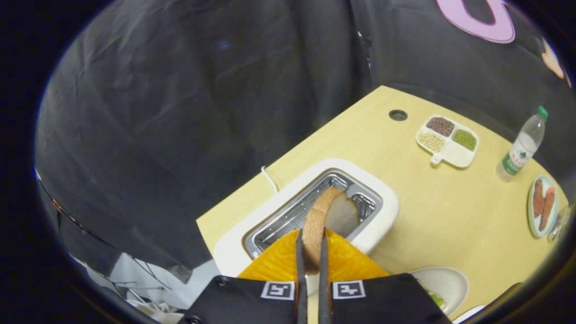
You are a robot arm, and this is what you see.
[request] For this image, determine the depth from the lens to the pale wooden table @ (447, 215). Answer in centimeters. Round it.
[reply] 24
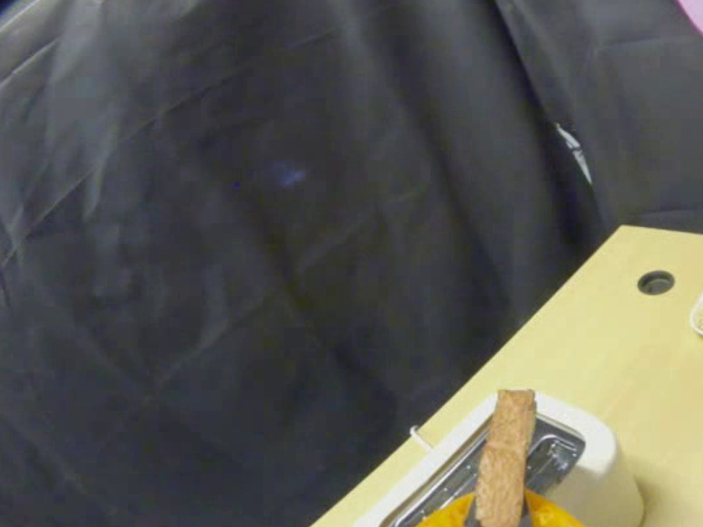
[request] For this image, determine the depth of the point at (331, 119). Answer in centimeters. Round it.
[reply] 73
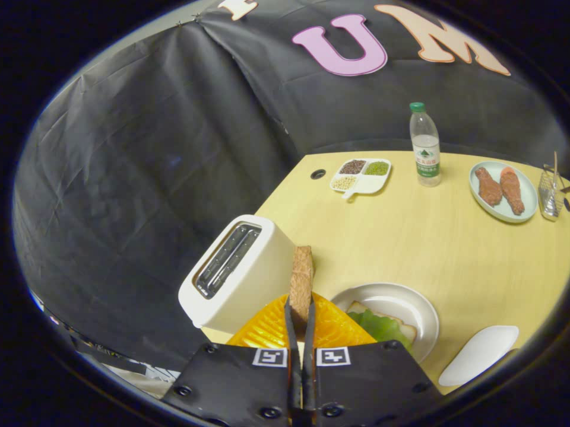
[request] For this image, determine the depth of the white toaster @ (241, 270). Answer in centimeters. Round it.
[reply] 24
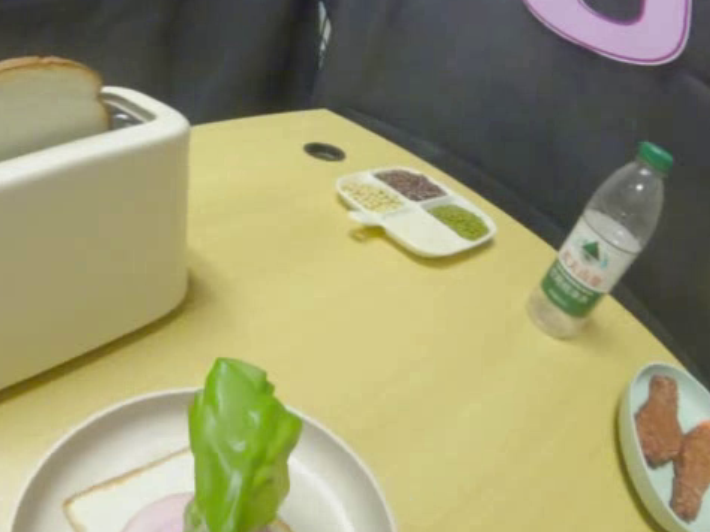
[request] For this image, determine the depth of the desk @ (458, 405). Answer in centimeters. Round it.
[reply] 35
